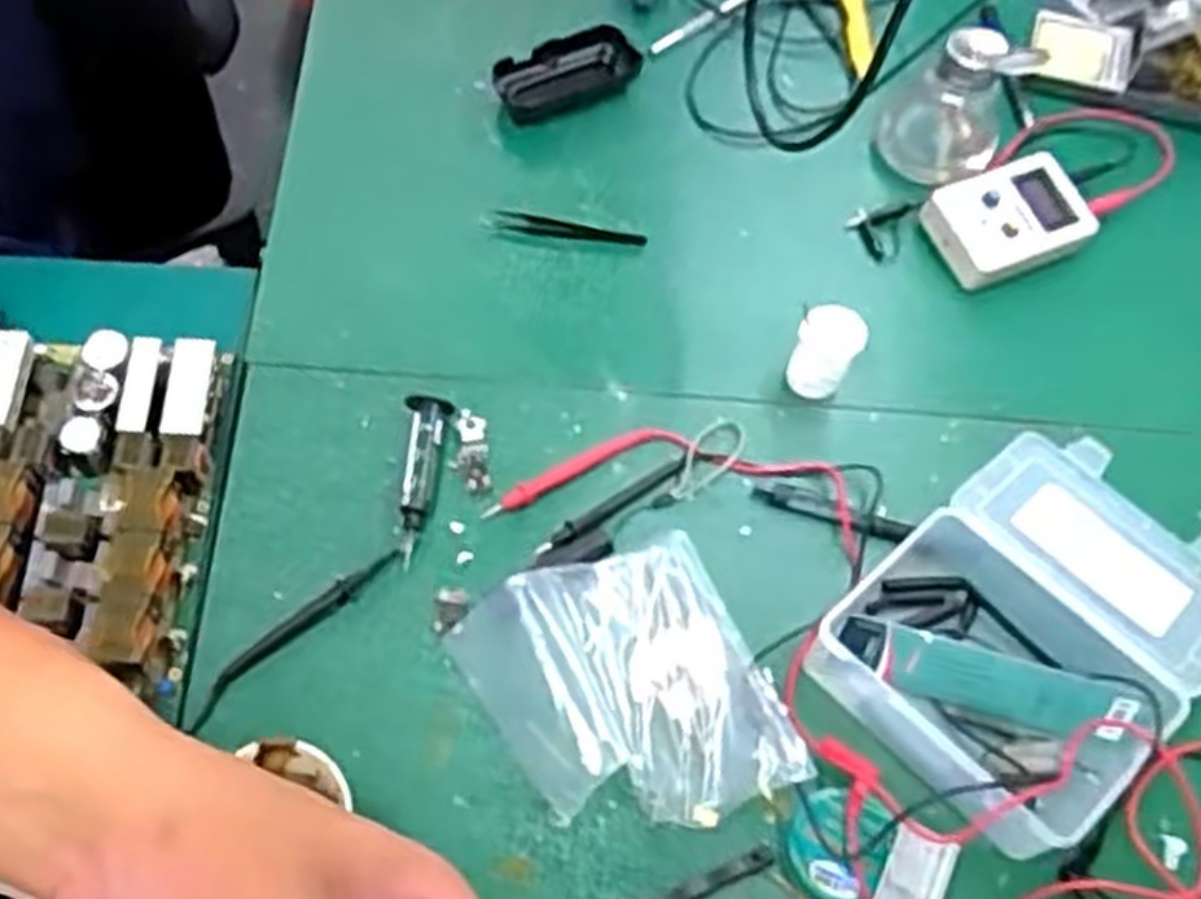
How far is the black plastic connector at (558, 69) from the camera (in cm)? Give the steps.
Edge pixels: (497, 97), (639, 50)
Actual size across the view ≈ 11.2 cm
Size in pixels = √((639 − 497)² + (97 − 50)²) = 150 px
Focal length ≈ 1220 px
Distance from the camera = focal length × actual size / size in pixels = 1220 × 11.2 / 150 = 91.1 cm
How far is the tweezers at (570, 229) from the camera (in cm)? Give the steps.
Edge pixels: (494, 220), (647, 244)
Actual size across the view ≈ 11.1 cm
Size in pixels = √((647 − 494)² + (244 − 220)²) = 155 px
Distance from the camera = focal length × actual size / size in pixels = 1220 × 11.1 / 155 = 87.4 cm
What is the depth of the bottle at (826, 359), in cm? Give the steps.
Edge pixels: (841, 305), (809, 402)
Actual size across the view ≈ 6.6 cm
Size in pixels = √((841 − 809)² + (402 − 305)²) = 102 px
Distance from the camera = focal length × actual size / size in pixels = 1220 × 6.6 / 102 = 78.9 cm
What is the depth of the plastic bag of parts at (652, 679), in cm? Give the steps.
Edge pixels: (557, 565), (711, 828)
Actual size across the view ≈ 17.4 cm
Size in pixels = √((711 − 557)² + (828 − 565)²) = 305 px
Distance from the camera = focal length × actual size / size in pixels = 1220 × 17.4 / 305 = 69.6 cm
